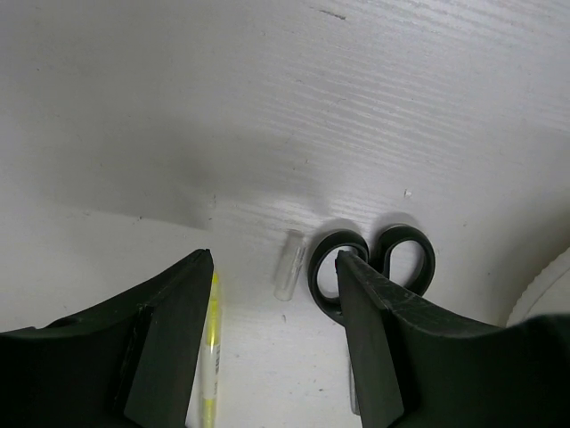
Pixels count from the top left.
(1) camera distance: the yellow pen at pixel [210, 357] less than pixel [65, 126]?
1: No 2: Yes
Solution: 1
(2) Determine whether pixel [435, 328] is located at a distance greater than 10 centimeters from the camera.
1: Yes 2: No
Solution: 2
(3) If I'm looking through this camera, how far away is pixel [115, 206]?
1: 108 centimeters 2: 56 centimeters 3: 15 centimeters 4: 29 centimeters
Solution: 3
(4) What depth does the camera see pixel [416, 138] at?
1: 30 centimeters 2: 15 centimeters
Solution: 2
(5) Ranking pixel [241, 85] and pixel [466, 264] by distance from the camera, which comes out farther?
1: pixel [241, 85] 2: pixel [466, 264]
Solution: 2
